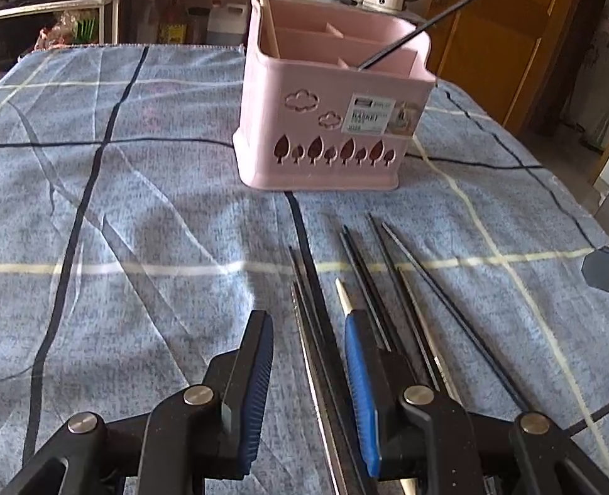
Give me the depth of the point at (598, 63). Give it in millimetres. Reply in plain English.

2438 millimeters or so.

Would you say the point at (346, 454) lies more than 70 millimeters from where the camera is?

Yep

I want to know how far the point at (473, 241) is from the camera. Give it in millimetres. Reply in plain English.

About 311 millimeters.

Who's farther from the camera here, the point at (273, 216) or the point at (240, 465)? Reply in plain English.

Farther: the point at (273, 216)

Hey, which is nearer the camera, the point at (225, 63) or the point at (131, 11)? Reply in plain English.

The point at (225, 63), I think.

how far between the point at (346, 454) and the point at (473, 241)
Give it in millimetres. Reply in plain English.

Just about 215 millimeters.

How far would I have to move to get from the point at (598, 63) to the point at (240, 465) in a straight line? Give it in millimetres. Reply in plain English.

They're about 3946 millimeters apart.

